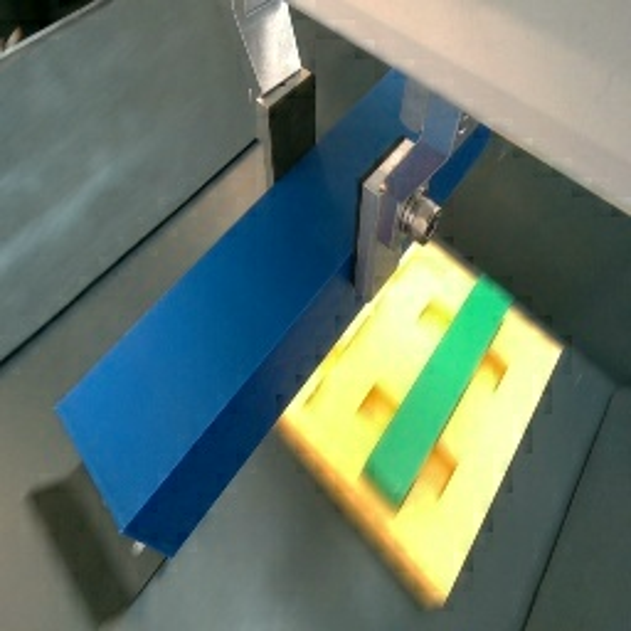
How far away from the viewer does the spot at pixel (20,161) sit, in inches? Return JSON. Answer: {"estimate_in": 17.6}
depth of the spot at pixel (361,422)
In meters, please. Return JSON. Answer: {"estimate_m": 0.365}
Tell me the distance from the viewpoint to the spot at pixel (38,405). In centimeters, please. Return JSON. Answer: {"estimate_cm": 42.4}
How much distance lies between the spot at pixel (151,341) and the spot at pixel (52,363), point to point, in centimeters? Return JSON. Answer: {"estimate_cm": 40.8}
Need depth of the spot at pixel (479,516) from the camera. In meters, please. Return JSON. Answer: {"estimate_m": 0.331}
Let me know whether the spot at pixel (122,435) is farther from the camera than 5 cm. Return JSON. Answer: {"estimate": true}
